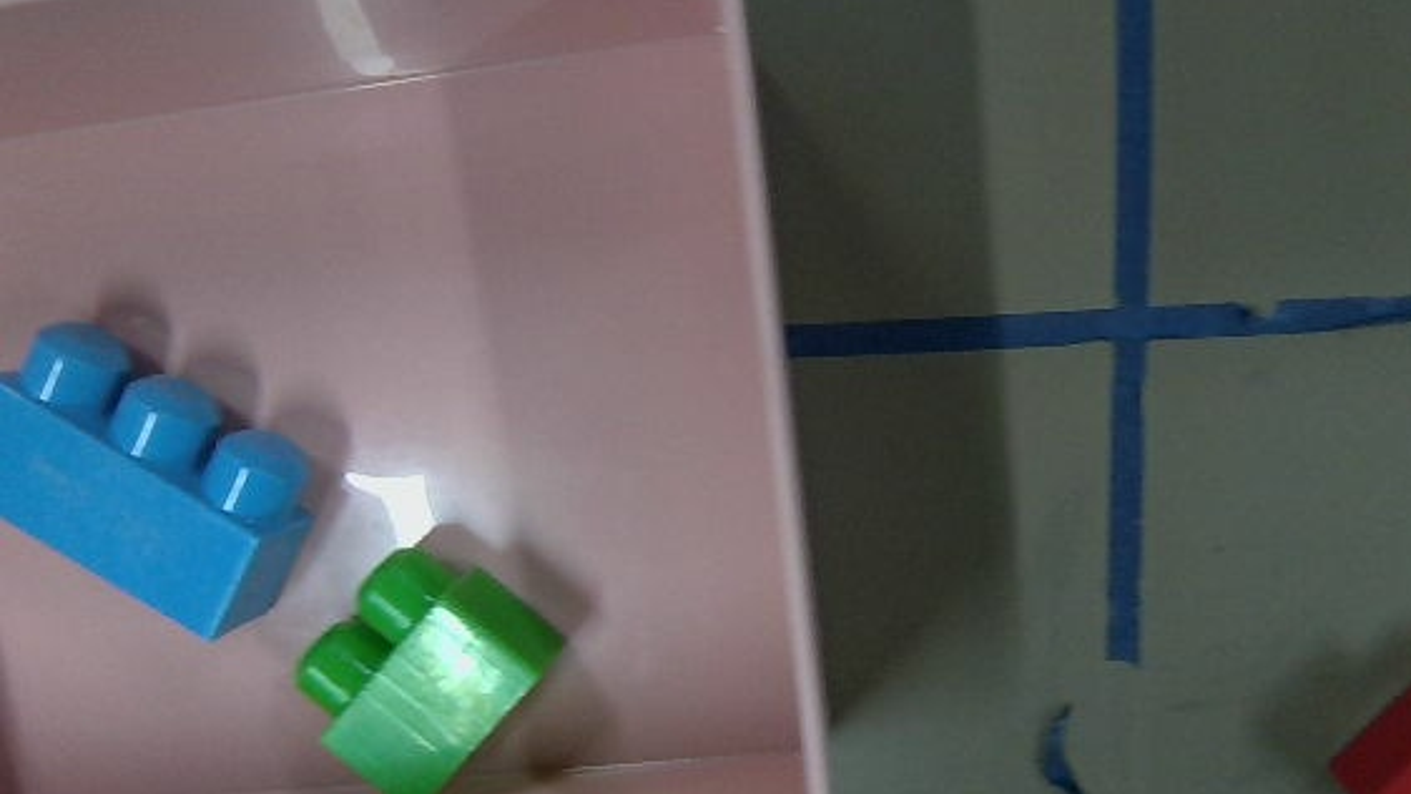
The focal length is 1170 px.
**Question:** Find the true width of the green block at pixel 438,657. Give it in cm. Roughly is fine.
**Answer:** My estimate is 7 cm.

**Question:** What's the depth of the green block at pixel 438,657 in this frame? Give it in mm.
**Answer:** Estimated at 345 mm.

